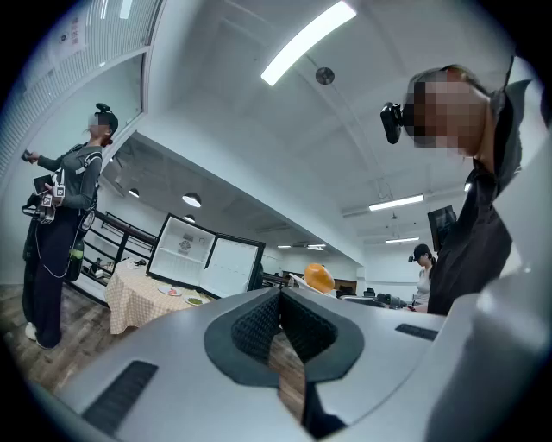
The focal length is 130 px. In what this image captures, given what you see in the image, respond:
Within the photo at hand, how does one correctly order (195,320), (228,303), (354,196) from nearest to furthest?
(195,320) < (228,303) < (354,196)

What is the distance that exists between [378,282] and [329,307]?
673.2 cm

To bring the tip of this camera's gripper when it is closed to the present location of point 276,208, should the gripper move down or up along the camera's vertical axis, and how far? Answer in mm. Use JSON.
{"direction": "up", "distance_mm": 312}

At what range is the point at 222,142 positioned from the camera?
1.96 metres

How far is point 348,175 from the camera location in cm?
294.7

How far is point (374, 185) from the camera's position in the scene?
9.453ft

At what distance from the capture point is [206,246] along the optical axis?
3.505 ft

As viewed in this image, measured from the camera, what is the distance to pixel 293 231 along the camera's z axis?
195.27 inches

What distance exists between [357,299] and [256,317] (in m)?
0.28

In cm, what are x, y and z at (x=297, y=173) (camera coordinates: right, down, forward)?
(48.5, -117.7, 300.5)

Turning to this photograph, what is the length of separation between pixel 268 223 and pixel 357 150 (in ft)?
11.75

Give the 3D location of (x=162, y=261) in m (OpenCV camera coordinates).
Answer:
(-0.977, 0.334, 0.867)

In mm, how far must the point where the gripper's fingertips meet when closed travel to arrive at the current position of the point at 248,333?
54

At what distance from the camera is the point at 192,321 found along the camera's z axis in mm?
51

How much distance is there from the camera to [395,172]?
2351 millimetres

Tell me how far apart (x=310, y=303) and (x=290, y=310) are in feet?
0.07

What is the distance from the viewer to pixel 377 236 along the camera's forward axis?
459.1 centimetres

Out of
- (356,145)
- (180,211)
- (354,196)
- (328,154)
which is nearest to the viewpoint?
(356,145)

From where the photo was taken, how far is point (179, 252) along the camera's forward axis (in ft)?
3.18

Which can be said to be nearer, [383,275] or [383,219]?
[383,219]

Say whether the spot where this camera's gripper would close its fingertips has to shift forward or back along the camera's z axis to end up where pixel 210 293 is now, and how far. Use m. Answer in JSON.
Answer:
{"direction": "forward", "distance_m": 0.662}

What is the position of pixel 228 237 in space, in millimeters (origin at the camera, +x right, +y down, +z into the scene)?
(-368, 121, 942)

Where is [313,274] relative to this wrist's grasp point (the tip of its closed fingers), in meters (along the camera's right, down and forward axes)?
(0.076, 0.070, 0.179)

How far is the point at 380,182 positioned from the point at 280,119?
282.8 cm

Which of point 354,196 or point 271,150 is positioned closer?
point 271,150

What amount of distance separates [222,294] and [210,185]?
3.49 meters

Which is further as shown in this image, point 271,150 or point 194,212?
point 194,212
